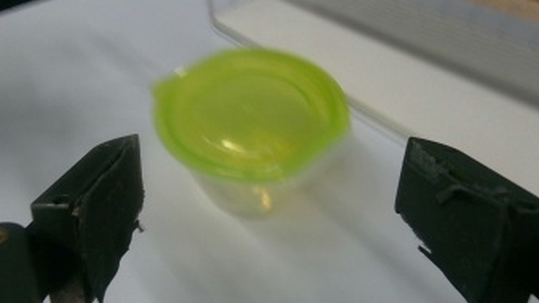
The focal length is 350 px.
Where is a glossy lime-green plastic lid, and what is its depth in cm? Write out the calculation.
Position in the image: (251, 115)
Edge pixels: (155, 114), (348, 114)
Span in pixels = 348 - 155 = 193 px
Physical span ~ 10.3 cm
Depth = focal length * physical span / span in pixels = 350 * 10.3 / 193 = 18.7 cm
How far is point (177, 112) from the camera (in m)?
0.193
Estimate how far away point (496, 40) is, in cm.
29.6
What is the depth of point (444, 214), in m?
0.075
